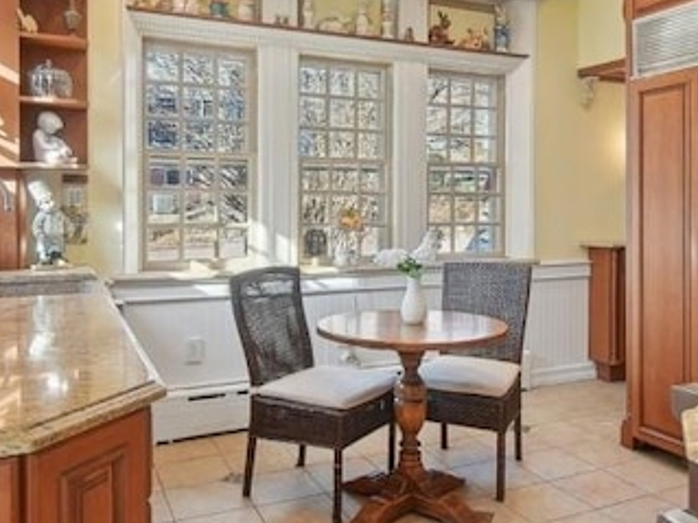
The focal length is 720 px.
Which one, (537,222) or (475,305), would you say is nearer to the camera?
(475,305)

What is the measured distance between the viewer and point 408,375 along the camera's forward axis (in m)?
3.02

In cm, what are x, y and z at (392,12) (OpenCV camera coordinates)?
(28, -159, 446)

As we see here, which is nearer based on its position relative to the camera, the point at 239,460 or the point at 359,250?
the point at 239,460

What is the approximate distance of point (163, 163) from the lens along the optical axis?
4151 millimetres

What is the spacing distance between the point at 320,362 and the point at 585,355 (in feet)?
6.47

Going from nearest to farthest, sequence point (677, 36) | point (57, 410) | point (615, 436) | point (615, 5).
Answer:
point (57, 410)
point (677, 36)
point (615, 436)
point (615, 5)

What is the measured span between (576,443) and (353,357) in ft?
4.41

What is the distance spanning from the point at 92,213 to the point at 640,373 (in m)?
2.89

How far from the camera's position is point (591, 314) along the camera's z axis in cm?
502

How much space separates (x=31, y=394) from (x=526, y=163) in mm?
4025

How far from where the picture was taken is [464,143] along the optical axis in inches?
192

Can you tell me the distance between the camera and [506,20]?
189 inches

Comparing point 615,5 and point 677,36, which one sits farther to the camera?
point 615,5

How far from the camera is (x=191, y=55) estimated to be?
13.6 feet

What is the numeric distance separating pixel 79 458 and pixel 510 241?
162 inches

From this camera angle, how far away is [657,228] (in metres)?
3.34

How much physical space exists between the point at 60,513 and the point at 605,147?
4653mm

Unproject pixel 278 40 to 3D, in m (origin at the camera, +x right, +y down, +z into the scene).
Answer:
(-0.40, -1.29, 4.15)

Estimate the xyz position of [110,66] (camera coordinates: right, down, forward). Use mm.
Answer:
(-1235, -1026, 3829)

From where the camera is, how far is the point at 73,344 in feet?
5.91

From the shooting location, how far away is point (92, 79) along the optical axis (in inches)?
150

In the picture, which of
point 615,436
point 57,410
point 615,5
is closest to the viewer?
point 57,410
